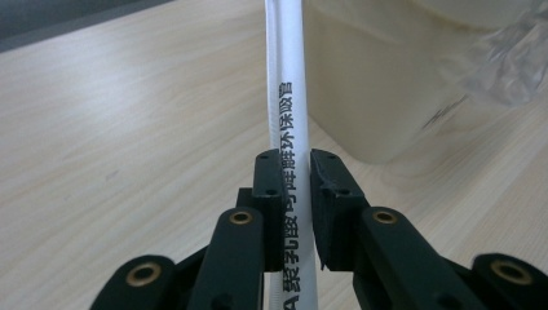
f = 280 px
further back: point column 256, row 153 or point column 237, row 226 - Point column 256, row 153.
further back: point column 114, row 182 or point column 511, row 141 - Point column 511, row 141.
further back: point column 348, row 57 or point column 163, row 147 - Point column 163, row 147.
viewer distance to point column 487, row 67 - 156 millimetres.
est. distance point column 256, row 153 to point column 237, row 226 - 174 millimetres.
